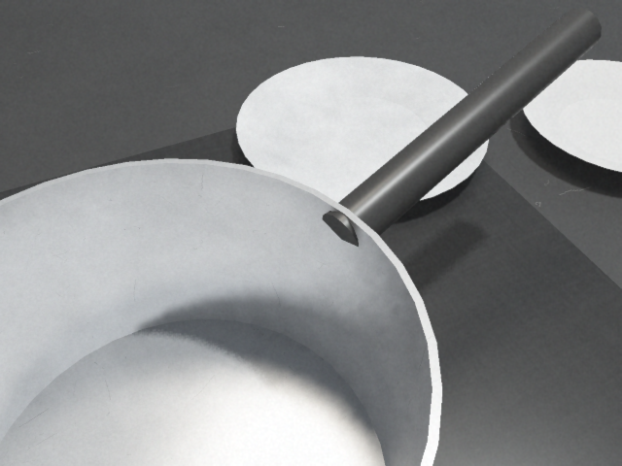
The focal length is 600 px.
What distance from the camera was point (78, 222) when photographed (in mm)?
269

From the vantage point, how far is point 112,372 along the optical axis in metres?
0.315

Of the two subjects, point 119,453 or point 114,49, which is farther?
point 114,49

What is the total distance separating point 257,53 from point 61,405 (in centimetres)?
36.4

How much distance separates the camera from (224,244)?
294mm

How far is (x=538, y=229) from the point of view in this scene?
0.392 m

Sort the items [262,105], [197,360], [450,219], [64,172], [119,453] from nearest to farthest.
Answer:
[119,453]
[197,360]
[450,219]
[64,172]
[262,105]

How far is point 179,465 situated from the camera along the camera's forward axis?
28.0 cm

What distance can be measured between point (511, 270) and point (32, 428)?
0.280 metres

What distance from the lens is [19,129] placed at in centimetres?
47.2

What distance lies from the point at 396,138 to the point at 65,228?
0.265m

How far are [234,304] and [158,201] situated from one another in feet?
0.261

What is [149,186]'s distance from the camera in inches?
10.57

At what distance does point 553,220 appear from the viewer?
0.400m

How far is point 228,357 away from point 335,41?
14.09 inches

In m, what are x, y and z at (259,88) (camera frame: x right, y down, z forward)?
(-0.041, -0.115, 0.478)

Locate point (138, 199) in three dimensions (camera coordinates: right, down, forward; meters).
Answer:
(-0.079, -0.015, 0.273)

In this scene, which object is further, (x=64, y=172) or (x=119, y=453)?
(x=64, y=172)

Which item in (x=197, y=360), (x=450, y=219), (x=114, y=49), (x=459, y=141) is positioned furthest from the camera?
(x=114, y=49)

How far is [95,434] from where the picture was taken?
0.291 m

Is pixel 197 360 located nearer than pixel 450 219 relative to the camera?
Yes

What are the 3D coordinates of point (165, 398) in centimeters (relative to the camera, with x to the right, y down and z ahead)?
(-7.4, 8.4, 30.4)

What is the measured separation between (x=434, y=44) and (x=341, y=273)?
0.374 m
